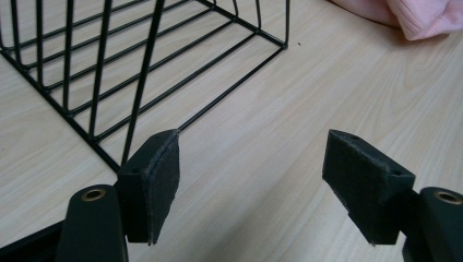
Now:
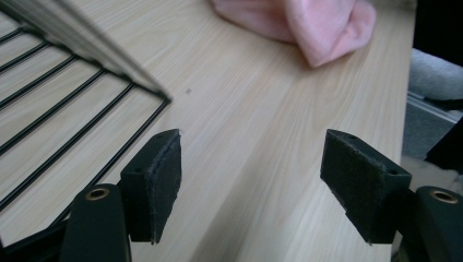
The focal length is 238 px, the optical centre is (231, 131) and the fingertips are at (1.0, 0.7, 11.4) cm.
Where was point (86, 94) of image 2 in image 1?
[219, 35]
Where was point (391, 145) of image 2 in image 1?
out of view
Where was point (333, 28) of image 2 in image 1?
[431, 11]
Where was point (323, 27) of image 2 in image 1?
[423, 7]
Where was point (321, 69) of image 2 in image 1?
[413, 45]
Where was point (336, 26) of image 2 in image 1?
[434, 10]
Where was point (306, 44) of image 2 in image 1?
[405, 18]
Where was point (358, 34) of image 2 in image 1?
[453, 21]
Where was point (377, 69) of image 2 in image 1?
out of view
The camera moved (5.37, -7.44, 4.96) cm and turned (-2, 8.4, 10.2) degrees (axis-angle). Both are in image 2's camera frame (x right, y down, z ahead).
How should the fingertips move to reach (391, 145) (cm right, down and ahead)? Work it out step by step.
In image 1: out of view, so can't triangulate
Depth by eye ≈ 19.8 cm
Right of the camera = (x - centre x) × depth / focal length = (391 - 231) × 19.8 / 238 = 13.3 cm
Down from the camera = (y - centre y) × depth / focal length = (145 - 131) × 19.8 / 238 = 1.2 cm
Offset = (right, down, depth) - fingertips = (13.3, 1.2, 19.8) - (1.0, 0.7, 11.4) = (12.3, 0.5, 8.4) cm
Between the fingers? no
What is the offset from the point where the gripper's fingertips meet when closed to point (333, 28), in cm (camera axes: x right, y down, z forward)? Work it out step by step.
In image 1: (431, 11)
Lens distortion: small
Without the rotation = (431, 11) rotated by (2, -8.4, -10.2) degrees = (359, -16)
Shift in y = -16 - 28 = -44 px
Pixels from centre = -16 - 131 = -147 px
Depth = (focal length × move down - pixels from centre × move ahead) / shift = (238 × (-7.44) - (-147) × 4.96) / (-44) = (-1770.72 - (-729.12)) / (-44) = -1041.6 / (-44) = 23.7 cm
Right of the camera = (x - centre x) × depth / focal length = (333 - 231) × 23.7 / 238 = 10.2 cm
Down from the camera = (y - centre y) × depth / focal length = (28 - 131) × 23.7 / 238 = -10.3 cm
Offset = (right, down, depth) - fingertips = (10.2, -10.3, 23.7) - (1.0, 0.7, 11.4) = (9.2, -11.0, 12.3) cm
Between the fingers? no
